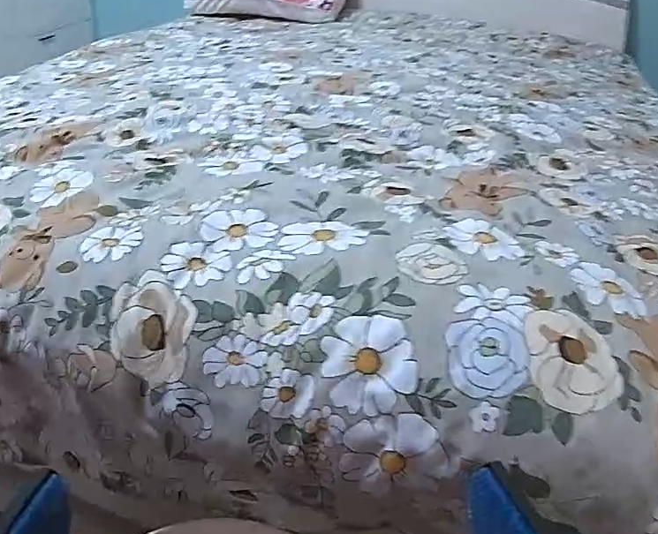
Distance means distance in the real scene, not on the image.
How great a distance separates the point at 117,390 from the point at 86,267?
0.371 feet

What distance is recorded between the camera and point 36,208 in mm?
527

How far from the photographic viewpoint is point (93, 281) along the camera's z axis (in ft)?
1.404

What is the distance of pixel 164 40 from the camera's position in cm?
153.7

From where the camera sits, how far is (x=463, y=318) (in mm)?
383

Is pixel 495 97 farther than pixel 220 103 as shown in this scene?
Yes

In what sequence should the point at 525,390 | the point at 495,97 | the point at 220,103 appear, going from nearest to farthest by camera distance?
the point at 525,390 < the point at 220,103 < the point at 495,97

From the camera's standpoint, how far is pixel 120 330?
1.342ft

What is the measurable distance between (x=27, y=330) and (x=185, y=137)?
0.373 m

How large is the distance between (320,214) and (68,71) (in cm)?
101.2

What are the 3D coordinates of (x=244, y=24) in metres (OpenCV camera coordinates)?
(-0.281, -0.874, 1.777)

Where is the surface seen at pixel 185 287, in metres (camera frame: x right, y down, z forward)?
(-0.114, 0.015, 0.422)

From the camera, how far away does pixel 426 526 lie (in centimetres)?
39.4

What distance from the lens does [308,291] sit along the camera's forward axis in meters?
0.412

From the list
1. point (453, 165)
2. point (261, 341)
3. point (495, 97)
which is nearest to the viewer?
point (261, 341)

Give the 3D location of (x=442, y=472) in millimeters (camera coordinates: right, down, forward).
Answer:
(81, 140, 351)

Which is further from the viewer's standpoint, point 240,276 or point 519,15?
point 519,15

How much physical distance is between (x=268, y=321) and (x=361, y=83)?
0.729 metres

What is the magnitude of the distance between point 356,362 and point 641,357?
0.737 feet

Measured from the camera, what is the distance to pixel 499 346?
1.188ft

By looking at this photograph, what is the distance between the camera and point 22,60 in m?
2.159

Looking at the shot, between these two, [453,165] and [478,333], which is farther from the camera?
[453,165]

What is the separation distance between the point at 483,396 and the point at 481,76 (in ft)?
3.393
